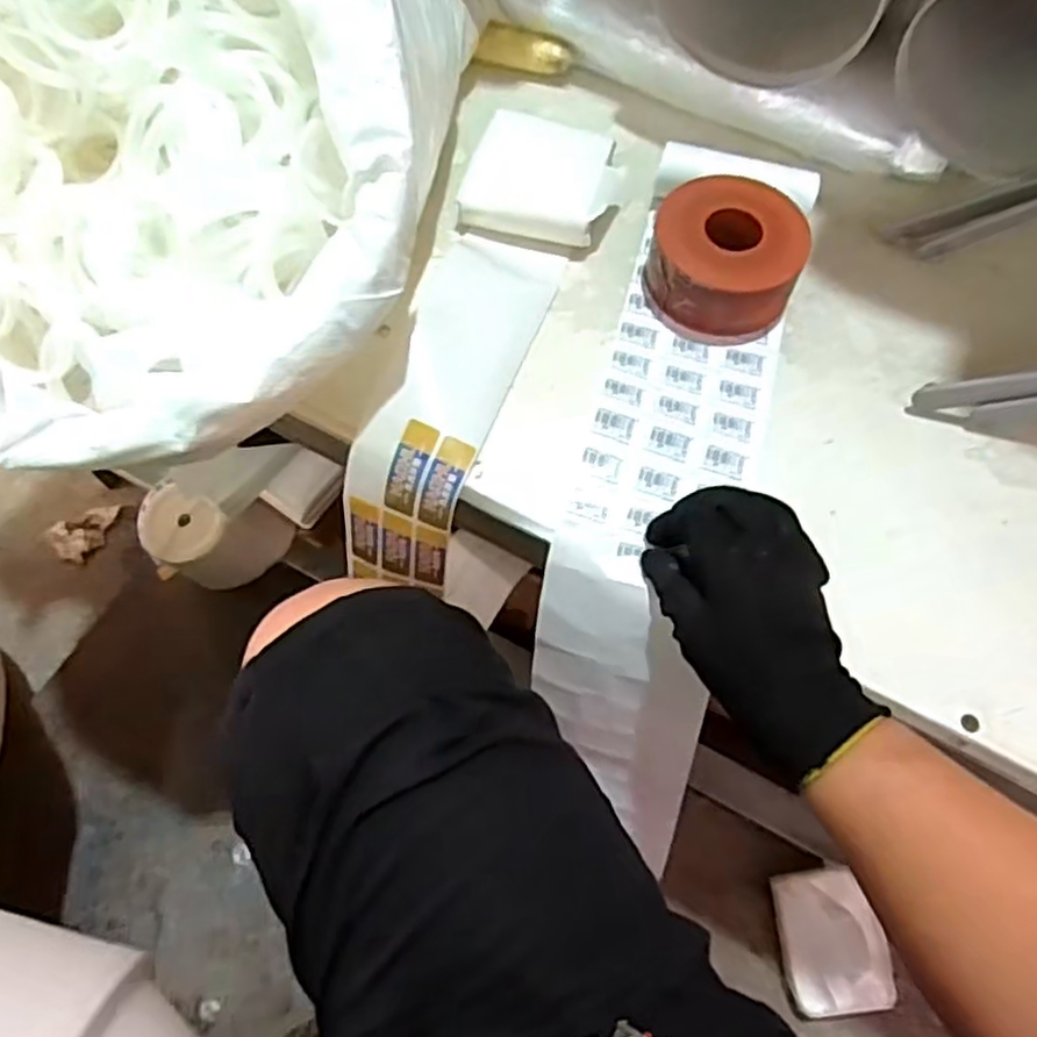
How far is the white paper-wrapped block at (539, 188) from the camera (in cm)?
57.4
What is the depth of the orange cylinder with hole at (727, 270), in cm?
53.1
